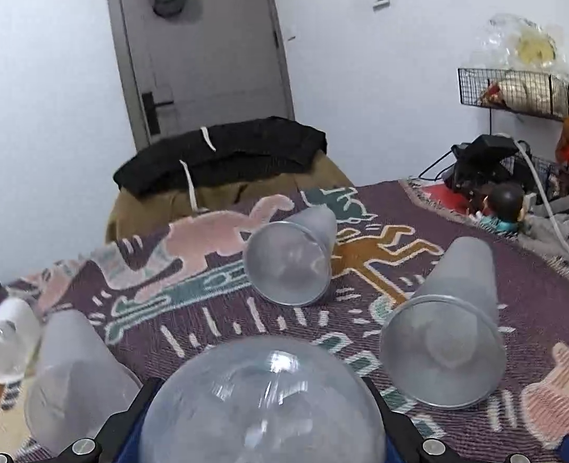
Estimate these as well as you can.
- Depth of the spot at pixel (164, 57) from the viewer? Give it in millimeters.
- Looks like 1388 mm.
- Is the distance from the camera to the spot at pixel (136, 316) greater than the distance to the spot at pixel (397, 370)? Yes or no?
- Yes.
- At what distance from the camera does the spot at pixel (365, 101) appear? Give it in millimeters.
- Roughly 1208 mm from the viewpoint.
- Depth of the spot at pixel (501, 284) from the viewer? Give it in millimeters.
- Roughly 297 mm.
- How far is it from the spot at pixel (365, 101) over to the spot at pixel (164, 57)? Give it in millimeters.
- About 992 mm.
